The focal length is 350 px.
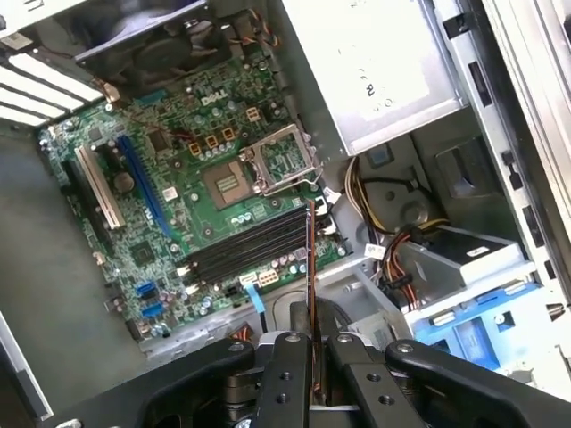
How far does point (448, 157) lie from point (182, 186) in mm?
251

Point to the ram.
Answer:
(310, 258)

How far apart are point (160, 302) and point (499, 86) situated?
345 millimetres

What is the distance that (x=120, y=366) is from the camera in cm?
33.8

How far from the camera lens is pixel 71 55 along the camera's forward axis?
0.246 meters

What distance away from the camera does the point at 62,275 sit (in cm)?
31.4

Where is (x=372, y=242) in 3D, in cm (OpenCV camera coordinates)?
(8.9, 2.5, 36.4)

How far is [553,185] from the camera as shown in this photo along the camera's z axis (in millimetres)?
202

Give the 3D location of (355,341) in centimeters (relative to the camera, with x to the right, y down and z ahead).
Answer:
(2.3, 4.2, 11.8)

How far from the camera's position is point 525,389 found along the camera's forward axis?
3.33 inches

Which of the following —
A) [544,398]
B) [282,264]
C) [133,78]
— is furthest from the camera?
[282,264]

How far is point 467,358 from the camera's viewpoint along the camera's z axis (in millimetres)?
223

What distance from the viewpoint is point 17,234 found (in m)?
0.286

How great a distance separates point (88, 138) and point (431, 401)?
378 millimetres

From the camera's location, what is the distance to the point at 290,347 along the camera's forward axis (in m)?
0.112

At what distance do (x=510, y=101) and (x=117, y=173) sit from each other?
338mm

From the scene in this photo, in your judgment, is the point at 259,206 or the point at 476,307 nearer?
the point at 476,307

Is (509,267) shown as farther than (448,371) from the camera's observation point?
Yes
